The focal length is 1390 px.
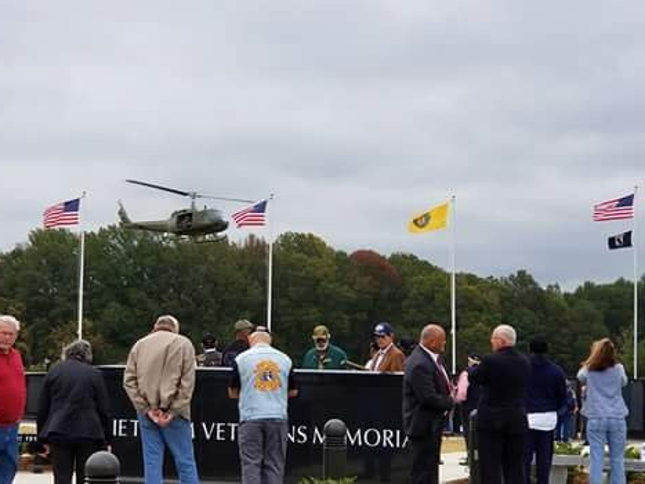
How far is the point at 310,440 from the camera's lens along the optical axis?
14658 mm

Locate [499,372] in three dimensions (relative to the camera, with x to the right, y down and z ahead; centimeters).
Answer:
(154, 114, 1221)

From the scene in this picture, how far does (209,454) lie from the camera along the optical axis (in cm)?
1508

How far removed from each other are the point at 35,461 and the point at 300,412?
4317 millimetres

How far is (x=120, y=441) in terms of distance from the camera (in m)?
15.4

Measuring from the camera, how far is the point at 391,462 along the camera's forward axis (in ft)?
47.2

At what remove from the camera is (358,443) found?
14.5 metres

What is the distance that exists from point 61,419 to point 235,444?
3.78 m

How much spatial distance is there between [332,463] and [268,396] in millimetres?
813

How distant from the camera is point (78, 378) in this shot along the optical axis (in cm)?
1153

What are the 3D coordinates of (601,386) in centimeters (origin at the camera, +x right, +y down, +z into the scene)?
(280, 145, 1407)

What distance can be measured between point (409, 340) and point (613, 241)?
23539 mm

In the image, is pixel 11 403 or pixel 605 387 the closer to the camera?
pixel 11 403

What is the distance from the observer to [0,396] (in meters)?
11.2

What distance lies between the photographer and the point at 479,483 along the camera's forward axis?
12.6m

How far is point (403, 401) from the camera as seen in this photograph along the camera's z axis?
41.2 feet

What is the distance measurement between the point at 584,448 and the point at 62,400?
30.0ft

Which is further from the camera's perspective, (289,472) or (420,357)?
(289,472)

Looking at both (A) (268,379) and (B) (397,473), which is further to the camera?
(B) (397,473)

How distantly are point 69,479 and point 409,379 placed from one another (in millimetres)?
3084

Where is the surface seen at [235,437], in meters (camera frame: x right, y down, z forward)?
(-0.94, 2.11, 14.96)
